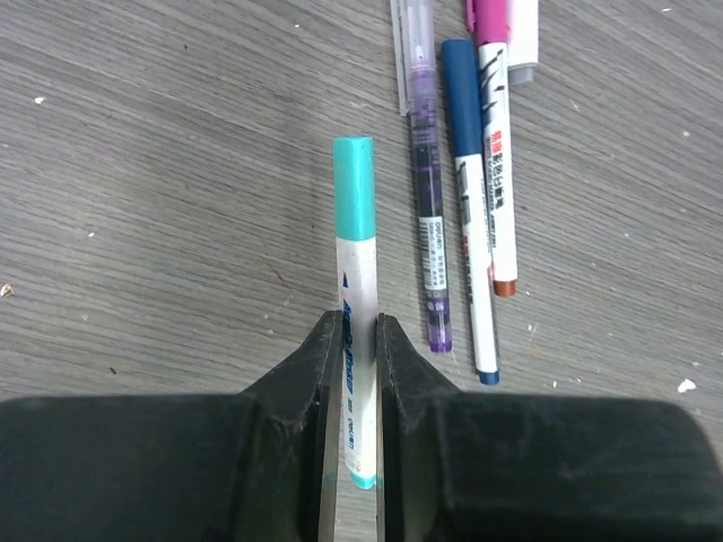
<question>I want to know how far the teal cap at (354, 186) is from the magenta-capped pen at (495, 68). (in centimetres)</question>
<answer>8.2</answer>
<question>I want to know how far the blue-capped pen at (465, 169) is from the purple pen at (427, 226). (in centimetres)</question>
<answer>2.6</answer>
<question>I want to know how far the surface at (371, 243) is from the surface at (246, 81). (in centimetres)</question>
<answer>7.6</answer>
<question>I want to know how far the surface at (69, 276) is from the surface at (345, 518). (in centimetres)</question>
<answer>15.5</answer>
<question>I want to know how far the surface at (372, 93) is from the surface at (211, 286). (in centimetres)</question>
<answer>9.5</answer>
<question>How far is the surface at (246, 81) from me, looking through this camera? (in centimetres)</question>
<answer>15.6</answer>
